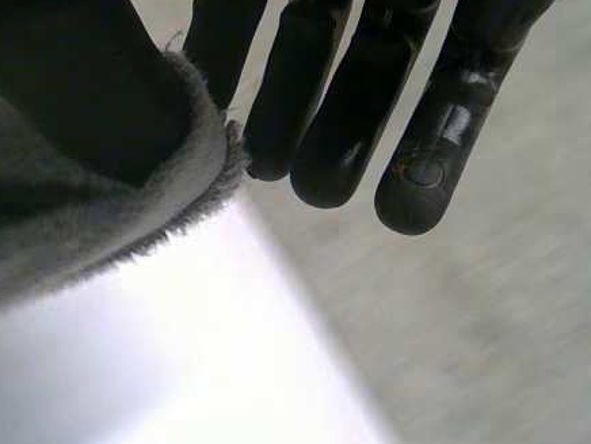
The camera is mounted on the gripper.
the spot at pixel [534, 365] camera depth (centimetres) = 57.7
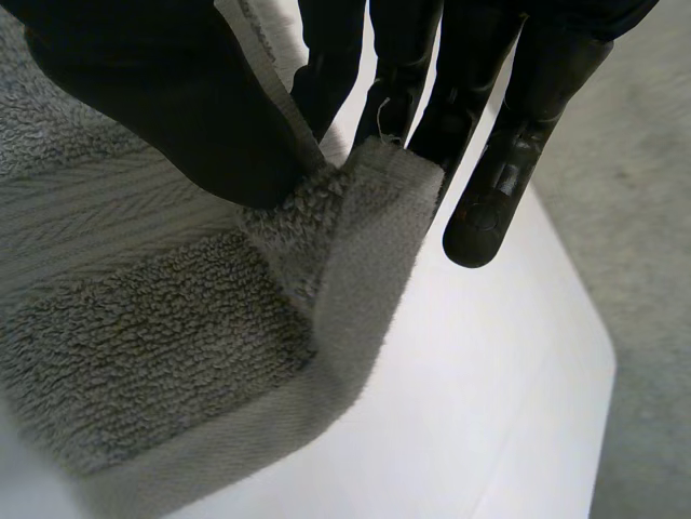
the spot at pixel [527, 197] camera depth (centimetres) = 59.5
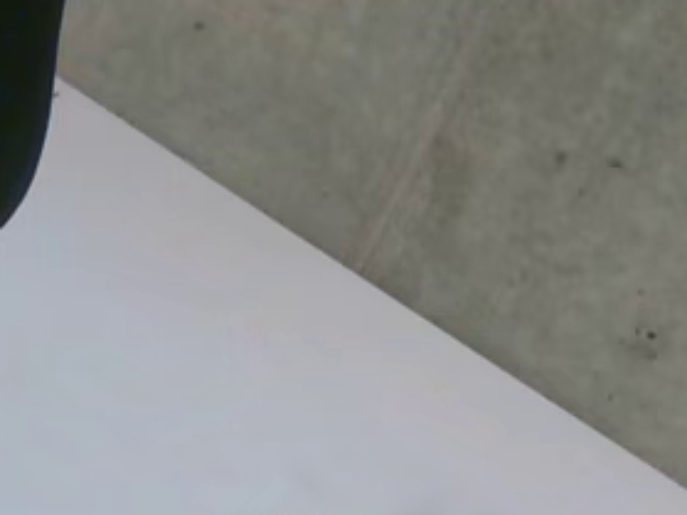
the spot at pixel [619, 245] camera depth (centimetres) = 64.9
